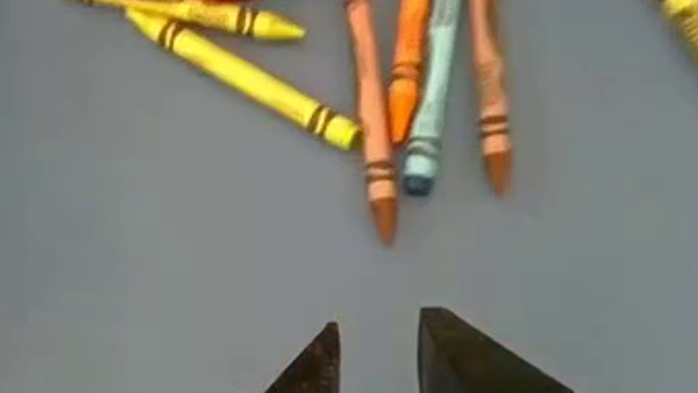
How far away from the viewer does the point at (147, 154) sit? I'd say 0.215 metres.
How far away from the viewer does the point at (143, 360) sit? I'd say 0.197 metres.
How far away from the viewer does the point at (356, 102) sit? I'd say 0.214 metres.
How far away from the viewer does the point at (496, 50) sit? I'd say 0.209 metres.
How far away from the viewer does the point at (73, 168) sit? I'd say 0.216 metres.
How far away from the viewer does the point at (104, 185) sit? I'd say 0.213 metres.
